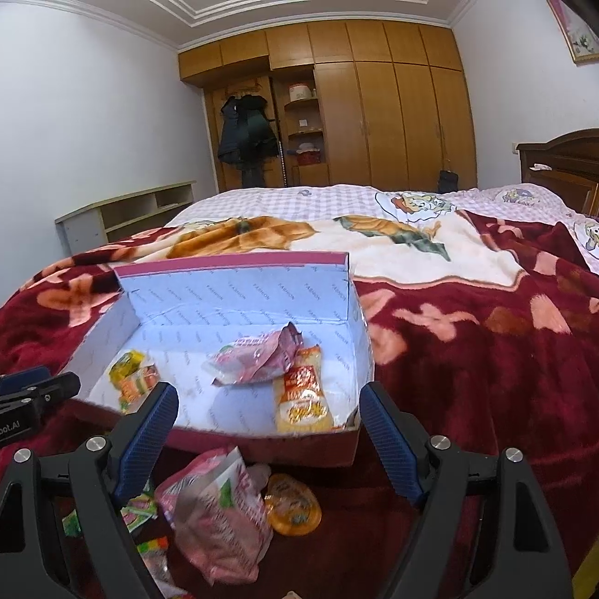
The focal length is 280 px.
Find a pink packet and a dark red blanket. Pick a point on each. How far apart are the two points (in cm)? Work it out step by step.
Pink packet: at (265, 356), depth: about 19.6 cm
Dark red blanket: at (472, 381), depth: about 17.9 cm
Offset in the image plane: about 16.7 cm
Depth offset = 19.6 - 17.9 = 1.7 cm
Straight-line distance = sqrt(offset in the image plane^2 + depth offset^2) = sqrt(16.7^2 + 1.7^2) = 16.8 cm
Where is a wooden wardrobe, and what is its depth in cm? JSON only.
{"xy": [393, 108], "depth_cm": 205.2}
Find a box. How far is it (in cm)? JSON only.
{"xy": [181, 308], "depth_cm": 33.3}
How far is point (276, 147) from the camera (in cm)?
289.6
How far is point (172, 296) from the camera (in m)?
0.322
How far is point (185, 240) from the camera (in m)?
0.653
